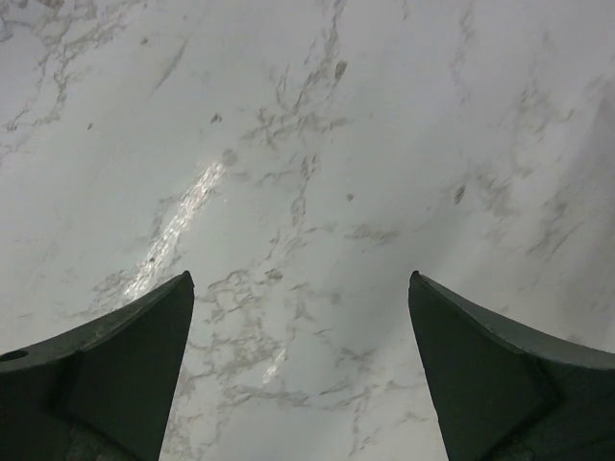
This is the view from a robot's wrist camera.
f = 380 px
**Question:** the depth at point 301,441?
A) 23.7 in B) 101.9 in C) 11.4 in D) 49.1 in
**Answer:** C

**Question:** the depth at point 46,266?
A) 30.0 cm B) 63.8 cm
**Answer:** A

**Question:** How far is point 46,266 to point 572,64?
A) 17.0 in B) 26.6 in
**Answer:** A

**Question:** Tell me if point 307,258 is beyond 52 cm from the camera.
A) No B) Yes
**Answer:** A

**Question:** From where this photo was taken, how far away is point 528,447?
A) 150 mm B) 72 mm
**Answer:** B

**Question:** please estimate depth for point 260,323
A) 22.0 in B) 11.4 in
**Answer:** B

